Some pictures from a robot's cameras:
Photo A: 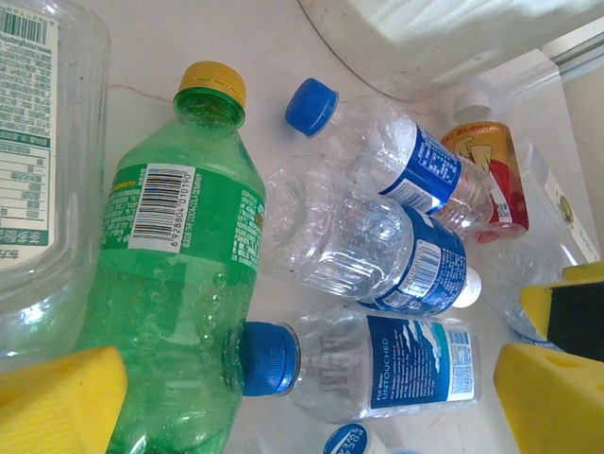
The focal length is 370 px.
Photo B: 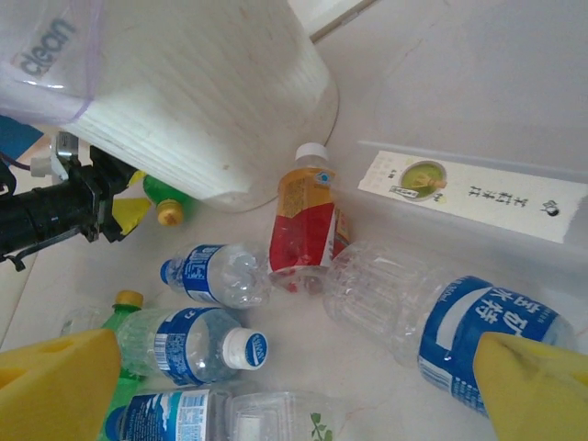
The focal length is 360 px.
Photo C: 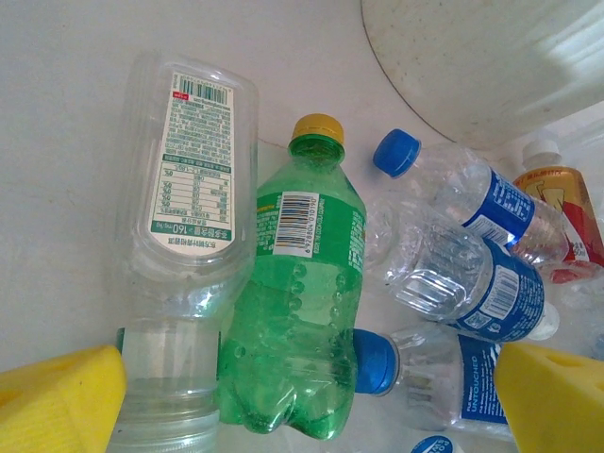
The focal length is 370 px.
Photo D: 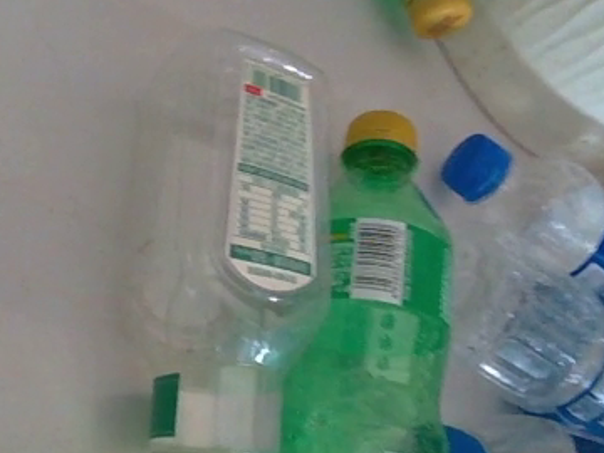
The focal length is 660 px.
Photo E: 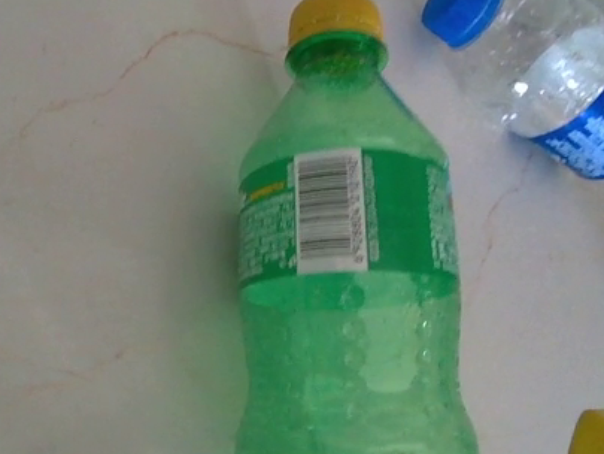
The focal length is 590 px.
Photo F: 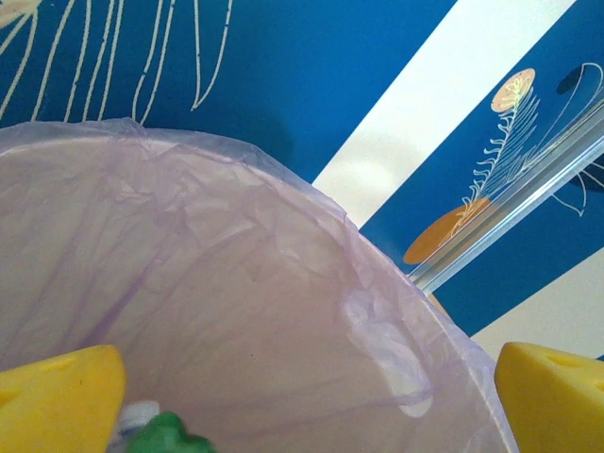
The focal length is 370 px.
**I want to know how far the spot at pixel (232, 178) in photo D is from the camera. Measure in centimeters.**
about 19.8 cm

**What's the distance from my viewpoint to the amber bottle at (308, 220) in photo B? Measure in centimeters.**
about 27.0 cm

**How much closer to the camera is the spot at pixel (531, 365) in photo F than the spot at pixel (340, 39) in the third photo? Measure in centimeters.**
22.7 cm

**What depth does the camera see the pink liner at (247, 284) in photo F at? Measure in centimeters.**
about 27.5 cm

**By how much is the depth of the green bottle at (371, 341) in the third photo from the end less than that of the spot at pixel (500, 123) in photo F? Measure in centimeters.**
19.2 cm

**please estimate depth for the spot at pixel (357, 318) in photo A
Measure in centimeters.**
about 17.3 cm

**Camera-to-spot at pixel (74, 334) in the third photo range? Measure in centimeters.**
about 15.6 cm

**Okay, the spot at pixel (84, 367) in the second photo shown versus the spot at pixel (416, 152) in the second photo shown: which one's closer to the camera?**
the spot at pixel (84, 367) in the second photo shown

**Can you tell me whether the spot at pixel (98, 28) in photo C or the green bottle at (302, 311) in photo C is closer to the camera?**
the green bottle at (302, 311) in photo C

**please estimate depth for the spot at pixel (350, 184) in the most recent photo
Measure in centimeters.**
about 36.5 cm

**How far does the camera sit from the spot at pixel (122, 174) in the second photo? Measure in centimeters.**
about 39.4 cm

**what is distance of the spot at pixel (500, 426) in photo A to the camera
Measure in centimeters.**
about 31.0 cm

